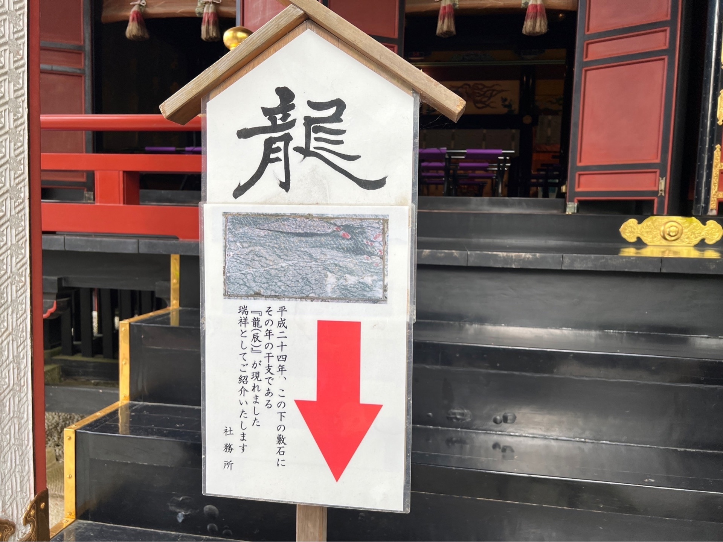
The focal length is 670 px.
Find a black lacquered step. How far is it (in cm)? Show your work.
Position in the image: (167, 358)
Endpoints: (162, 402), (171, 314)
Size in the image = sqrt((171 - 162)**2 + (402 - 314)**2) = 88 px
Real size ~ 21.2 cm
Distance = focal length * real size / size in the image = 670 * 21.2 / 88 = 161.4 cm
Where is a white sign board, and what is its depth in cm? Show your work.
Position in the image: (310, 282)
Endpoints: (307, 503), (310, 29)
Size in the image = sqrt((310 - 307)**2 + (503 - 29)**2) = 474 px
Real size ~ 73.6 cm
Distance = focal length * real size / size in the image = 670 * 73.6 / 474 = 104.0 cm
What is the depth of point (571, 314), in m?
1.730
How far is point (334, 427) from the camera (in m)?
1.055
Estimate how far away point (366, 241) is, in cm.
102.7
